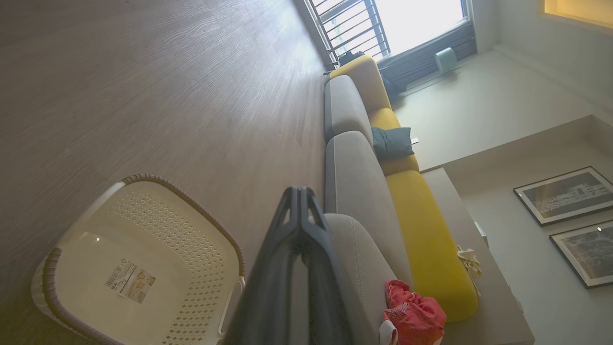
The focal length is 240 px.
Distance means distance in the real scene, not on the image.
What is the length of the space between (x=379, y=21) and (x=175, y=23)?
2.99m

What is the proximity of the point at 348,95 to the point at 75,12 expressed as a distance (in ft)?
6.33

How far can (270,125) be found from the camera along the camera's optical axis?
1.18 metres

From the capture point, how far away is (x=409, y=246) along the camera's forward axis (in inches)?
57.17

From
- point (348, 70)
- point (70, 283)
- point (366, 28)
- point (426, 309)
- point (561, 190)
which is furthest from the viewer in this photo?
point (366, 28)

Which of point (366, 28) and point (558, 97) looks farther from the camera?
point (366, 28)

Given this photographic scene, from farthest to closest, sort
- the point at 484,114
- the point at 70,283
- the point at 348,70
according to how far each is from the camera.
the point at 348,70
the point at 484,114
the point at 70,283

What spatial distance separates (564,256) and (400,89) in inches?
96.65

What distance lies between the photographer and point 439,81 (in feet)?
9.71

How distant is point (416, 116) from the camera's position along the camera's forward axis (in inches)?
107.35

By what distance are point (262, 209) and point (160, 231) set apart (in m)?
0.44

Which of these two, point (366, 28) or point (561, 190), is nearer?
point (561, 190)

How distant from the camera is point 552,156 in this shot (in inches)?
71.78

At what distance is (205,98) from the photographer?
81.1 cm

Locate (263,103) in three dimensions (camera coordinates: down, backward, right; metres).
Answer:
(-0.317, -1.193, -0.210)

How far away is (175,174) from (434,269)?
139.8 centimetres

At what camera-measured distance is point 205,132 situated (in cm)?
75.7

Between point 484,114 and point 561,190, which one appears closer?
point 561,190

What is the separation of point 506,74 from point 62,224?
3386mm

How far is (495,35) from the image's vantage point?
2657 millimetres

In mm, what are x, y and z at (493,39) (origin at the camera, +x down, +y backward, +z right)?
(-1509, -2684, 2242)

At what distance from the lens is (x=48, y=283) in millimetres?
235

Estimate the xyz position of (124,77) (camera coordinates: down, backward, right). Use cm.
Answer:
(-21.9, -57.0, -44.8)
